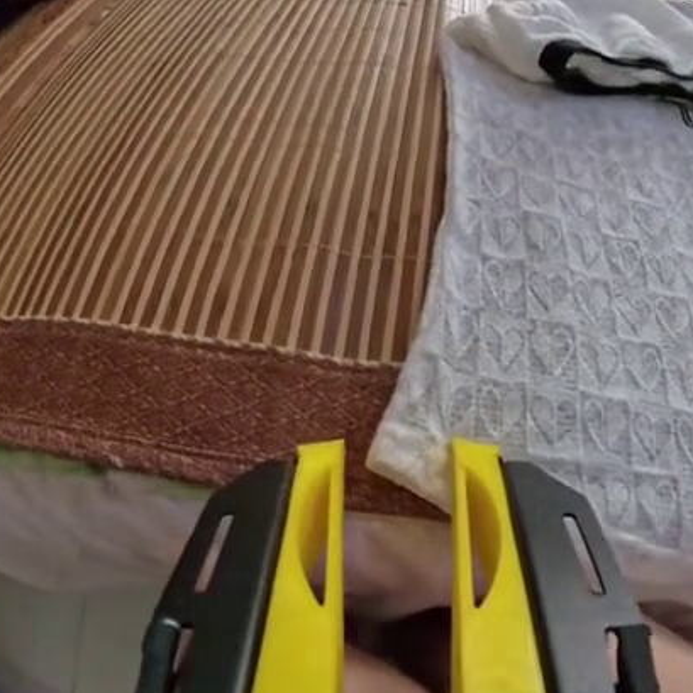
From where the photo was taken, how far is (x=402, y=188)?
30.5cm

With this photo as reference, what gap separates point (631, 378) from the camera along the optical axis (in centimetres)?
23.0

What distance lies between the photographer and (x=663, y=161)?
12.70 inches

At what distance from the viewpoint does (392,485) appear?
0.214 meters

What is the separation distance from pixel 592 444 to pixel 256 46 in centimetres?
43.6

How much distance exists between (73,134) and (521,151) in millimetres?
351

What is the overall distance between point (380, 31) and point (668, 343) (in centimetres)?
38.6

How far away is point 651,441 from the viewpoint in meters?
0.215

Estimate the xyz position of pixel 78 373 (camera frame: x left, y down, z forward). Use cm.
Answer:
(14.9, 0.9, 24.5)

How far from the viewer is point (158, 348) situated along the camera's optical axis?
0.253m

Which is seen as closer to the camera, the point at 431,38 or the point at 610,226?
the point at 610,226

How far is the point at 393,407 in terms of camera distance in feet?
0.715

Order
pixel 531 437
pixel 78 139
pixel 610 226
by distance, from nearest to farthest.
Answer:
pixel 531 437 → pixel 610 226 → pixel 78 139

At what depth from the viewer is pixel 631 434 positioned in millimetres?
217

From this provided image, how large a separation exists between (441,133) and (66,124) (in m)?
0.312

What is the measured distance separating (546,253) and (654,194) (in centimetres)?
12.8

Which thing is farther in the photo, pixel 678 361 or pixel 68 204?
pixel 68 204

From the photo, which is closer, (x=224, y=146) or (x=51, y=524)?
(x=51, y=524)

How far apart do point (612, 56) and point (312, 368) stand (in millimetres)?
380

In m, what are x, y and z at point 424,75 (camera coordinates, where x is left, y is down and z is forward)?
(-0.060, -0.231, 0.374)

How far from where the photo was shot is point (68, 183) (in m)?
0.325

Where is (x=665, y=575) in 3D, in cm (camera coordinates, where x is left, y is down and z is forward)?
(-17.0, 11.5, 19.6)

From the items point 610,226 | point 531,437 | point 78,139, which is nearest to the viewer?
point 531,437
